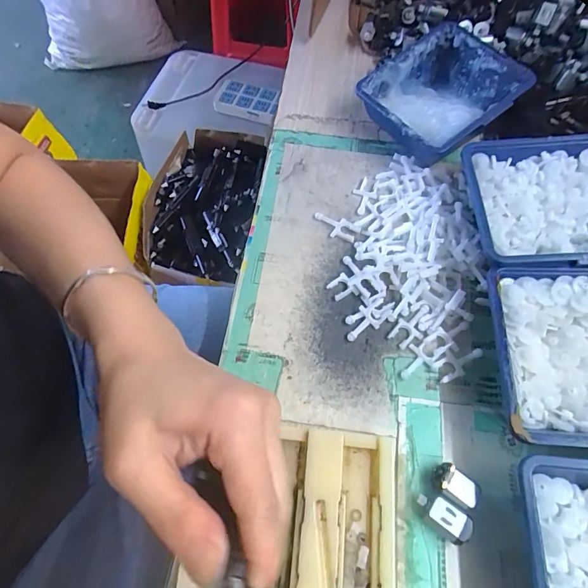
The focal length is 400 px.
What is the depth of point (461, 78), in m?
0.355
